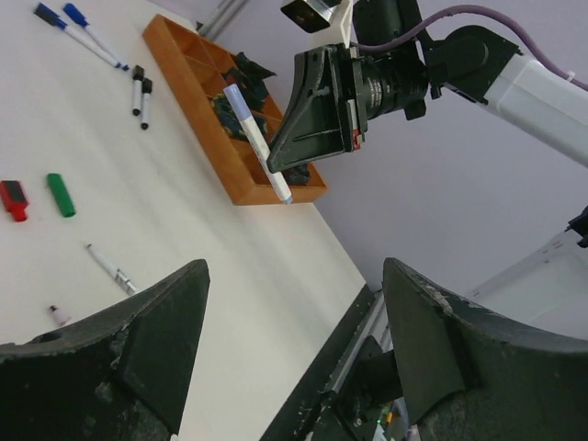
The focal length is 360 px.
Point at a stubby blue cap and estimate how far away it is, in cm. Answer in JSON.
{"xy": [235, 98], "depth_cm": 31.1}
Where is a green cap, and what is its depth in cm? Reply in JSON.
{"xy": [56, 183], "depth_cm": 31.9}
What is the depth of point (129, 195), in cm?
38.7
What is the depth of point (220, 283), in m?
0.423
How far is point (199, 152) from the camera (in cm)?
53.9
